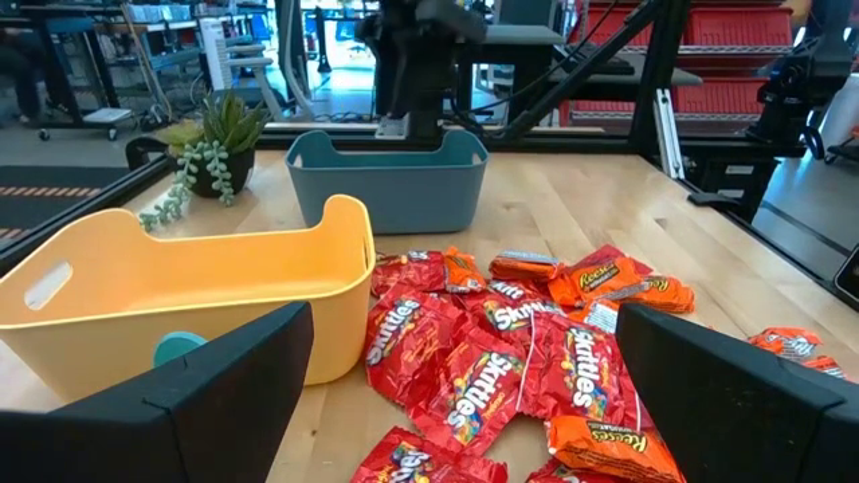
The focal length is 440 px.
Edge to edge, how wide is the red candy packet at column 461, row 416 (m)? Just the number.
0.056

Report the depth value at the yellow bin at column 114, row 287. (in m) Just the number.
0.321

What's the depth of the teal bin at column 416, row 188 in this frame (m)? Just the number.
0.424

